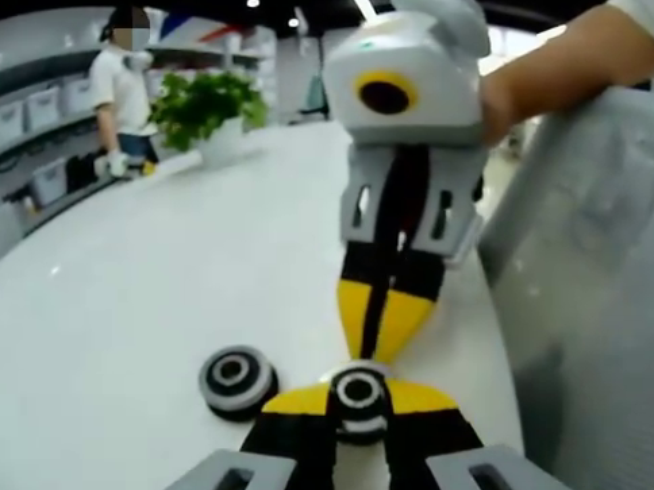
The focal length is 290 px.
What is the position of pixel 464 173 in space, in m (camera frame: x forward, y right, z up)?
(0.129, 0.068, 0.036)

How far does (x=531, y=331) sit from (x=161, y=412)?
0.25 m

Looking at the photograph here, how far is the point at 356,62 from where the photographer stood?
0.10m

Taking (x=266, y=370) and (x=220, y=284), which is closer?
(x=266, y=370)

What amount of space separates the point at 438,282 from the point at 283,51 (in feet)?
17.72

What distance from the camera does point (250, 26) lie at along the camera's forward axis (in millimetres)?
3268

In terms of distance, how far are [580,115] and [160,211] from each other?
61.1 cm

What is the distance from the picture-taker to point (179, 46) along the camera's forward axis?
6.736 ft

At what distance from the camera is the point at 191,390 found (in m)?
0.14

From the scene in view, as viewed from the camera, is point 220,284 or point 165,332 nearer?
point 165,332

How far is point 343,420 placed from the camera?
0.11 metres

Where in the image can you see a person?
(118, 87)

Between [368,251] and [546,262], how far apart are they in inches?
5.97

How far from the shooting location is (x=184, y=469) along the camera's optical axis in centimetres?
9.7

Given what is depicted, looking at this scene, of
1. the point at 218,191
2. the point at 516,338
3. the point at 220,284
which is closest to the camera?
the point at 516,338

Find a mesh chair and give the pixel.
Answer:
[641, 323]

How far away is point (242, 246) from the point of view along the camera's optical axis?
0.988 feet

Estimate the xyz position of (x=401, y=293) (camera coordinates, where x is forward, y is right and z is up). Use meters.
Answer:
(0.131, 0.035, -0.023)

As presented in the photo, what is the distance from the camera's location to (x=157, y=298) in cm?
22.7
